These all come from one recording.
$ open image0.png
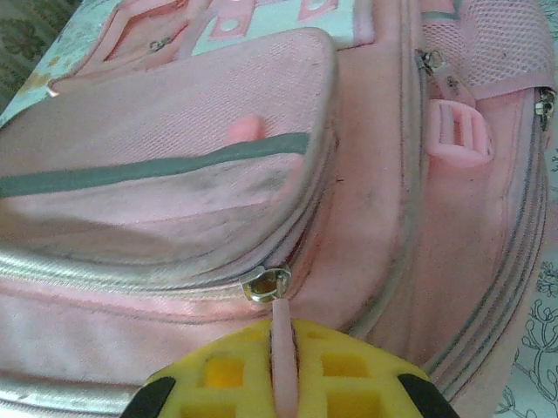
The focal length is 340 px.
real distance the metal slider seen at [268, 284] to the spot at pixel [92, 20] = 63.3 cm
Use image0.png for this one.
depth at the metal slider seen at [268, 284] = 9.6 cm
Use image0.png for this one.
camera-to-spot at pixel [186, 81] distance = 15.5 cm
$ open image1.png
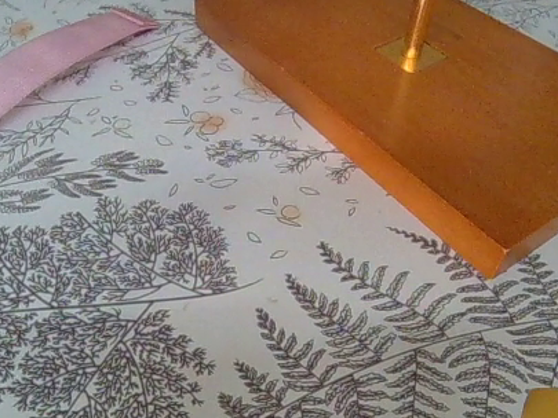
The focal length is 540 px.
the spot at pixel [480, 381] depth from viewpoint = 17.3 cm
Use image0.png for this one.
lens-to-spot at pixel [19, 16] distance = 58.7 cm
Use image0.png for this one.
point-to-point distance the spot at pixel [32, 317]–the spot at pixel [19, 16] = 70.5 cm
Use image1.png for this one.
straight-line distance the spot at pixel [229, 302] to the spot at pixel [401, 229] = 7.4 cm
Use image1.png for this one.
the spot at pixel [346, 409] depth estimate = 16.5 cm
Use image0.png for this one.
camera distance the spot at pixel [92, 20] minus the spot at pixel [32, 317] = 42.9 cm
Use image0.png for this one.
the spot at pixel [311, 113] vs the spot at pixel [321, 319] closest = the spot at pixel [321, 319]
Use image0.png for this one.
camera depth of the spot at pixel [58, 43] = 56.4 cm
